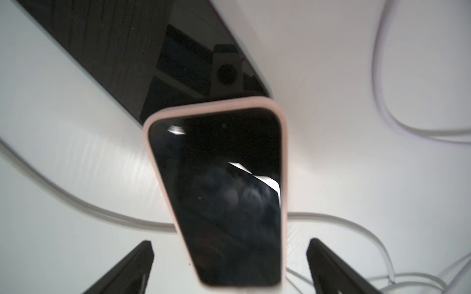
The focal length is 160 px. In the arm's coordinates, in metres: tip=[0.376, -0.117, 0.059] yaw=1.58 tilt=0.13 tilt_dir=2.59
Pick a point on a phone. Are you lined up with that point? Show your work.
Phone: pixel (216, 145)
Spot straight below the gripper: (230, 218)
Offset right in the image: about -0.008 m
Offset up in the image: about 0.051 m
Image right, in the arm's axes = (cos(yaw), sin(yaw)) = (cos(1.58), sin(1.58)) = (-0.009, 1.000)
Image up, in the arm's axes = (-sin(yaw), cos(yaw)) = (-1.000, -0.009)
Move = offset right * image right + offset up * image up = -0.008 * (-0.009, 1.000) + 0.051 * (-1.000, -0.009) = (-0.051, -0.008) m
New position = tip + move = (0.376, -0.117) + (-0.051, -0.008) = (0.325, -0.125) m
Length of the move = sqrt((-0.051)^2 + (-0.008)^2) = 0.052 m
Lined up (within 0.02 m)? 0.052 >= 0.02, so no
